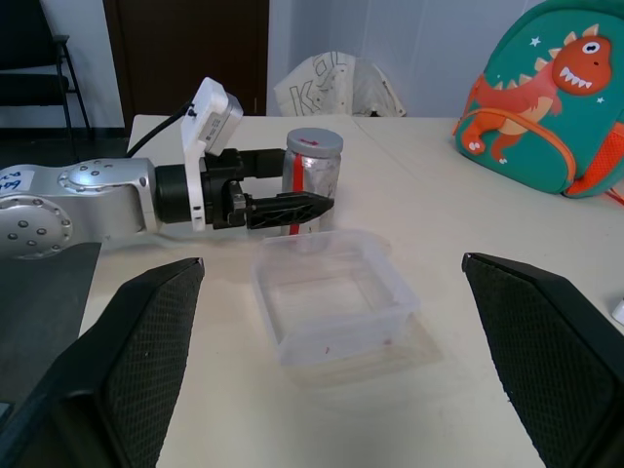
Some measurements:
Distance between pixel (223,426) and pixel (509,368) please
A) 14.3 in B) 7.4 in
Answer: B
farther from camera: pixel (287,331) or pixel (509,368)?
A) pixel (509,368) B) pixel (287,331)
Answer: B
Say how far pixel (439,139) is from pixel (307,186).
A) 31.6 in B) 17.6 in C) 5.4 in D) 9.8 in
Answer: B
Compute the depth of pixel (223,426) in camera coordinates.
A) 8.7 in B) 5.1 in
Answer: A
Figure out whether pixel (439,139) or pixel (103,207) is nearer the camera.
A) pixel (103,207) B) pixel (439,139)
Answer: A
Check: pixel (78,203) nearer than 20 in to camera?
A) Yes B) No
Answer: A
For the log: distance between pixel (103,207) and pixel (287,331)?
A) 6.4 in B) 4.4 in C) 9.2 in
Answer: A
